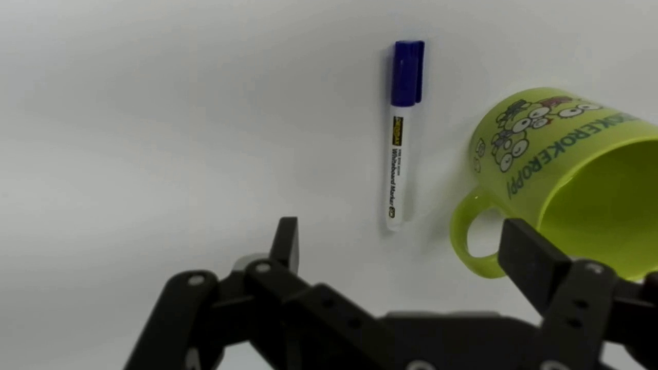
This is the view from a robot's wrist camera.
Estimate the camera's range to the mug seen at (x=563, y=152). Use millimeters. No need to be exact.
177
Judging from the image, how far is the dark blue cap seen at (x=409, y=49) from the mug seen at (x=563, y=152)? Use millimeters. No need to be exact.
100
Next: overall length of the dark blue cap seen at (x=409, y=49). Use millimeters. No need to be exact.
37
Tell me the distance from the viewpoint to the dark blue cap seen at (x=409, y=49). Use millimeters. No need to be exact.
221
